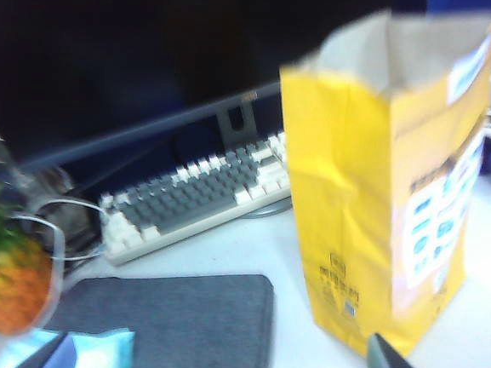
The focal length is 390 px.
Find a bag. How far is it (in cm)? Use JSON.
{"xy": [384, 107], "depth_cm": 21.3}
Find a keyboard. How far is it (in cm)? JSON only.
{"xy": [210, 191], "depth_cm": 60.2}
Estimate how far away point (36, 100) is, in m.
0.45
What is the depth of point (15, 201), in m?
0.51
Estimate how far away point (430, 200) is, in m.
0.27
